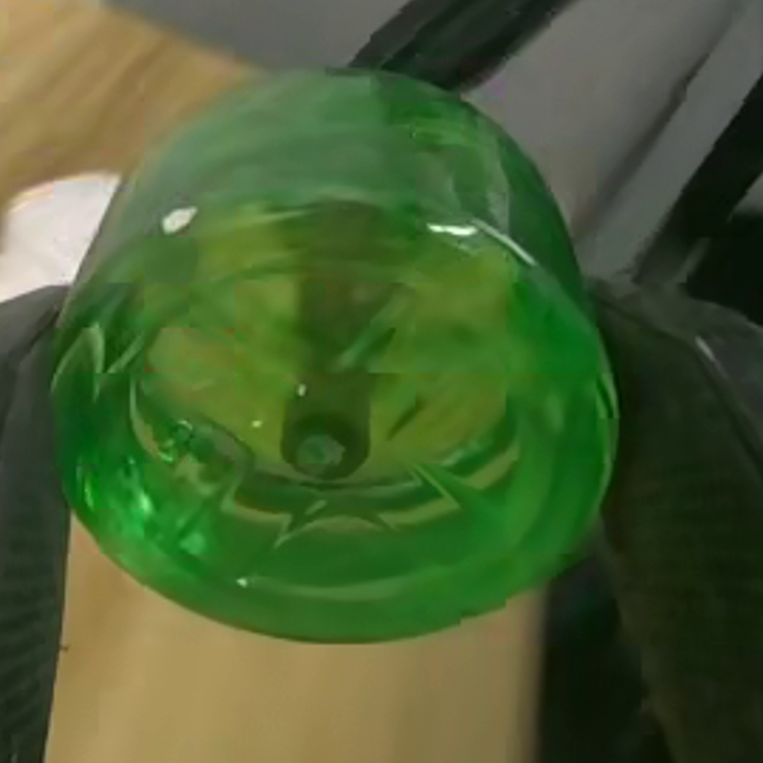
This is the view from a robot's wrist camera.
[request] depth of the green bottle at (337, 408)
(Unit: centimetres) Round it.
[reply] 9 centimetres
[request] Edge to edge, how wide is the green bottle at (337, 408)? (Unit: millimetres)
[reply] 42 millimetres
